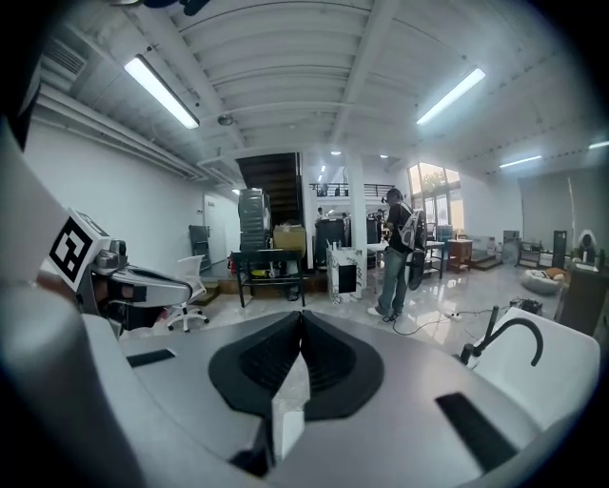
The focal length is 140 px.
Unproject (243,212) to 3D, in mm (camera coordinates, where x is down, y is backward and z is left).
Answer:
(-567, -2592, 1187)

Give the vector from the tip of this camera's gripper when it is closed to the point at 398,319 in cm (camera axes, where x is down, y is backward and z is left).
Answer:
(88.6, -132.5, -112.4)

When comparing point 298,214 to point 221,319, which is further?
point 298,214

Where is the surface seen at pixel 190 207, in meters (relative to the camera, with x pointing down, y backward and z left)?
(-0.841, -2.921, 2.795)

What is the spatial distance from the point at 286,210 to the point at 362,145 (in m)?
2.494

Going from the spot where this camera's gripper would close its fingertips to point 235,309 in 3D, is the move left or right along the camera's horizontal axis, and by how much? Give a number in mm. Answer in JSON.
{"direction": "left", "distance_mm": 1060}

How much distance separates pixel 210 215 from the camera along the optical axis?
3762mm

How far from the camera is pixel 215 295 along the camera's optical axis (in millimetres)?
2301

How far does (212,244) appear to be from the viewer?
3788 millimetres

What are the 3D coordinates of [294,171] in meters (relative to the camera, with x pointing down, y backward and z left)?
(-1.614, -3.089, 0.248)

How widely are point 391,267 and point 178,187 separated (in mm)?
4192

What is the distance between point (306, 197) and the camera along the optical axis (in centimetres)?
259.8

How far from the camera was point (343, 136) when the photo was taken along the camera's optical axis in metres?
2.287

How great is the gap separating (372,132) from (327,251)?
2330 mm

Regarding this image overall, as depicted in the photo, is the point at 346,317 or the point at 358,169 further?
the point at 358,169

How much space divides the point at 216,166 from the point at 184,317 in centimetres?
312.5

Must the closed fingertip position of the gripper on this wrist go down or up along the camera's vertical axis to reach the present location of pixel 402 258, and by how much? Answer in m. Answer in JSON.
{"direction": "down", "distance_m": 0.131}

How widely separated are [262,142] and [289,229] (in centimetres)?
178.0

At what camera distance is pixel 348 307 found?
1883 millimetres

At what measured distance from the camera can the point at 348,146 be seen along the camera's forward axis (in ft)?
7.554

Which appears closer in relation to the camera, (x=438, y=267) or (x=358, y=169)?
(x=358, y=169)

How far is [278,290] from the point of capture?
2431mm

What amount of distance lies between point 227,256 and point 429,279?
568.0 cm

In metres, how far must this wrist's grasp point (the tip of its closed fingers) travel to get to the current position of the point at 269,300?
2.410

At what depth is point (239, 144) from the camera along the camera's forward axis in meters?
2.148

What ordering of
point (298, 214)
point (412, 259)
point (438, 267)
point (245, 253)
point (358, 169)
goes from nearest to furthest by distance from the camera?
point (412, 259) < point (245, 253) < point (358, 169) < point (438, 267) < point (298, 214)

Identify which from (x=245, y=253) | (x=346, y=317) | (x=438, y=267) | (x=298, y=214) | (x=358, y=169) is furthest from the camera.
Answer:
(x=298, y=214)
